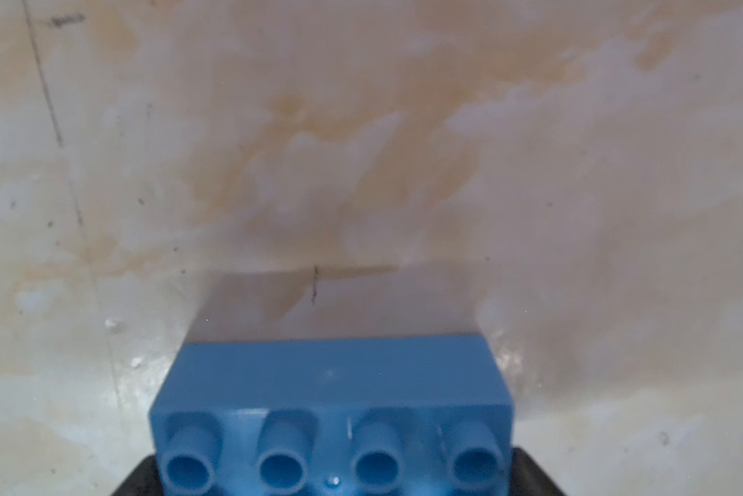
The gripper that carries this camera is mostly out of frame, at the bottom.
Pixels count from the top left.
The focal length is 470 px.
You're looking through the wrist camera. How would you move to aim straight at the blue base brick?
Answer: 0.1 centimetres to the right, 1.6 centimetres up.
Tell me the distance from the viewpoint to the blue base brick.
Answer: 8.4 centimetres.
